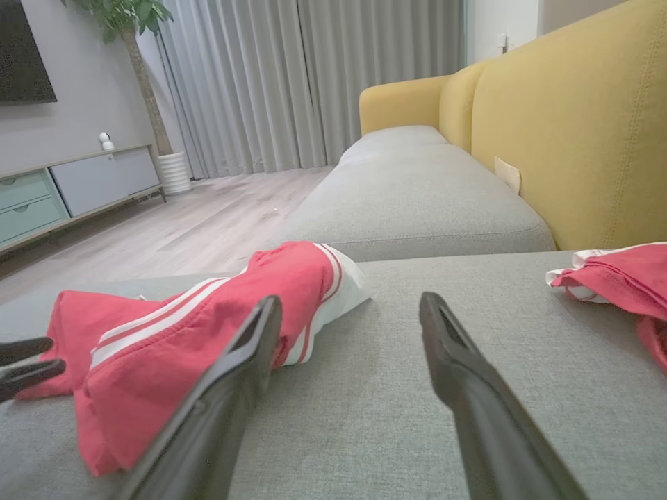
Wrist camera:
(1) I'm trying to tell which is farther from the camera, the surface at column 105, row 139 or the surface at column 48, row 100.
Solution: It would be the surface at column 105, row 139.
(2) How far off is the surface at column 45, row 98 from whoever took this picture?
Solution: Estimated at 2.32 metres.
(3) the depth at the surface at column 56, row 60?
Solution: About 2.51 metres.
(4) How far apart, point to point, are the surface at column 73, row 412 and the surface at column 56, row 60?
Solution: approx 3.23 metres
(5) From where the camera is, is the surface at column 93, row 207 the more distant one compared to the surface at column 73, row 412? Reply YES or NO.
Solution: YES
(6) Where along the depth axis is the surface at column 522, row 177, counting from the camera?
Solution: I'd estimate 0.82 metres.
